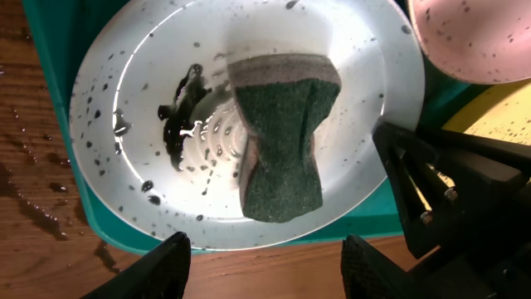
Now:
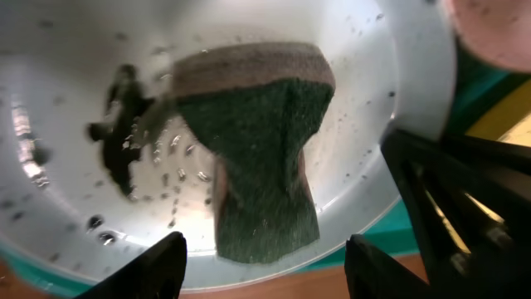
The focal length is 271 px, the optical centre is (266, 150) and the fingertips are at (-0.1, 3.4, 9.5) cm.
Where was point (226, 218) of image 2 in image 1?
[254, 183]
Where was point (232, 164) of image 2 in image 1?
[269, 136]
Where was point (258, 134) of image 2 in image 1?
[289, 114]
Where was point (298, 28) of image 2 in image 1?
[315, 45]
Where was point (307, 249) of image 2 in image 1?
[311, 217]
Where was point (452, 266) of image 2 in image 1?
[421, 221]
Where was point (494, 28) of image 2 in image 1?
[454, 51]
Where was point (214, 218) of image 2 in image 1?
[241, 186]
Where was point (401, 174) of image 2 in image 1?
[388, 156]
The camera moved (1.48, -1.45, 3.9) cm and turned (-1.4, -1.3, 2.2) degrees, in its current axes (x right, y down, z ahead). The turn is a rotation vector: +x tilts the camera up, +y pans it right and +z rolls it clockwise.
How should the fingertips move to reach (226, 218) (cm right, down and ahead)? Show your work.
Match in image 1: (254, 183)
Lens distortion: small
With the camera's turn undone = (254, 183) rotated by (1.4, 1.3, -2.2) degrees = (261, 177)
Parallax in y = 177 - 218 = -41 px
Pixels from centre = 177 - 150 = 27 px
Depth = (focal length · move down - pixels from centre · move ahead) / parallax = (271 · (-1.45) - 27 · 3.9) / (-41) = (-392.95 - 105.3) / (-41) = -498.25 / (-41) = 12.2 cm
Right of the camera = (x - centre x) · depth / focal length = (226 - 266) · 12.2 / 271 = -1.8 cm
Down from the camera = (y - centre y) · depth / focal length = (218 - 150) · 12.2 / 271 = 3.1 cm
Offset = (right, down, depth) - fingertips = (-1.8, 3.1, 12.2) - (-0.1, 3.4, 9.5) = (-1.7, -0.3, 2.7) cm
Between the fingers? no
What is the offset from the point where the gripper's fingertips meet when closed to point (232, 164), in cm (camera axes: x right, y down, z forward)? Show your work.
Match in image 1: (269, 136)
Lens distortion: small
With the camera's turn undone = (269, 136) rotated by (1.4, 1.3, -2.2) degrees = (274, 129)
Parallax in x = 274 - 232 = 42 px
Pixels from centre = 274 - 266 = 8 px
Depth = (focal length · move right - pixels from centre · move ahead) / parallax = (271 · 1.48 - 8 · 3.9) / 42 = (401.08 - 31.2) / 42 = 369.88 / 42 = 8.8 cm
Right of the camera = (x - centre x) · depth / focal length = (232 - 266) · 8.8 / 271 = -1.1 cm
Down from the camera = (y - centre y) · depth / focal length = (164 - 150) · 8.8 / 271 = 0.5 cm
Offset = (right, down, depth) - fingertips = (-1.1, 0.5, 8.8) - (-0.1, 3.4, 9.5) = (-1.0, -2.9, -0.7) cm
Between the fingers? no
